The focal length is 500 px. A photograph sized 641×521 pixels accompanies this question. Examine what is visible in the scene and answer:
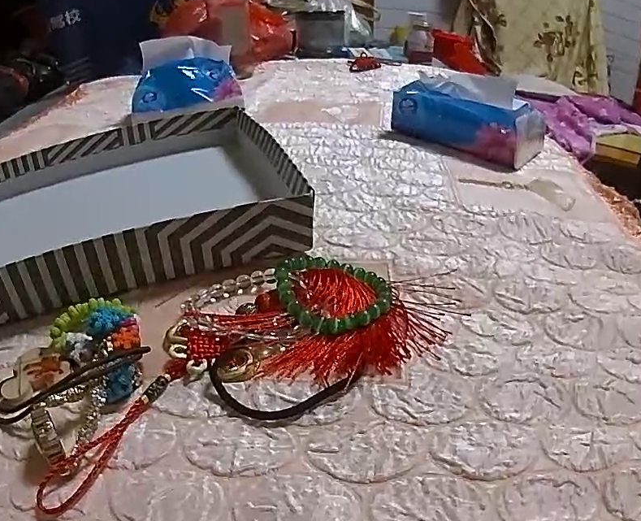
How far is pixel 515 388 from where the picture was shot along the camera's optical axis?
0.206m

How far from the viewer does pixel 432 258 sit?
29.4 centimetres

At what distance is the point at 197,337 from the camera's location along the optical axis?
22.2cm

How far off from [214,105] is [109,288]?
0.366 m

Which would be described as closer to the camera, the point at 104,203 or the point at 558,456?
the point at 558,456

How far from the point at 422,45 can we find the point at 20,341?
91.1cm

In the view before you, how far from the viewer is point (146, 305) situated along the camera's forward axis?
0.256 metres

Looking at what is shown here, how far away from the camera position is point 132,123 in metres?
0.557

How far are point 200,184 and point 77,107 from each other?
0.467m

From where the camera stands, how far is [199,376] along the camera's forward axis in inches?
8.24

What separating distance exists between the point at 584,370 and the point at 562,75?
3.013 meters

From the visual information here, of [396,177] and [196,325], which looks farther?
[396,177]

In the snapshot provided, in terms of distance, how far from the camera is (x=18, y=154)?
535 millimetres

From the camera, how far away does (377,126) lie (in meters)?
0.527

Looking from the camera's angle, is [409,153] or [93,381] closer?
[93,381]

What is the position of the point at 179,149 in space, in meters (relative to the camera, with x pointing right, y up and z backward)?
(-0.126, 0.107, -0.446)

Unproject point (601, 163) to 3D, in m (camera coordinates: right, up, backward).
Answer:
(1.070, 0.447, -1.724)

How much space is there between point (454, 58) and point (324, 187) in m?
1.606

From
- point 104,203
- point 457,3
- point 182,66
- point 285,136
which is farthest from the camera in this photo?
point 457,3

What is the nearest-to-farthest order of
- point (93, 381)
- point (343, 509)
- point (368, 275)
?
point (343, 509) → point (93, 381) → point (368, 275)

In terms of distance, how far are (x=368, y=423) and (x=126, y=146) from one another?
1.159ft

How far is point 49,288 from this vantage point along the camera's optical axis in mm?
245

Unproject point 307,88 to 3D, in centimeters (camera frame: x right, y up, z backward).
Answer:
(-1.6, 25.2, -69.7)
